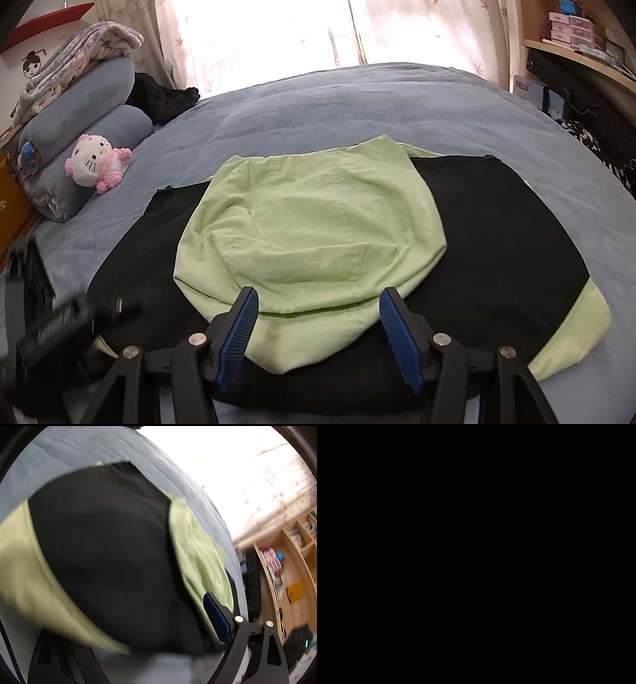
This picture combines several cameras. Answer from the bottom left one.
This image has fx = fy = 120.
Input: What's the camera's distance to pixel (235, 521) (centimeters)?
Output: Its depth is about 105.0 centimeters.
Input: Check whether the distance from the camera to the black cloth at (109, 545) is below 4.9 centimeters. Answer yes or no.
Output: no
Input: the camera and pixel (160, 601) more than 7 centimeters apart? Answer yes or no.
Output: yes
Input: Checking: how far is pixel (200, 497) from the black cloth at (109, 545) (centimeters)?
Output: It comes to 65.8 centimeters.
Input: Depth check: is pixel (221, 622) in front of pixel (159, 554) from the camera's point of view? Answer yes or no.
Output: yes
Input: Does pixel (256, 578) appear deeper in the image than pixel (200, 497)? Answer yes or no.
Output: yes
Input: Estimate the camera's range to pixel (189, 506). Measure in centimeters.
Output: I'd estimate 36.3 centimeters.
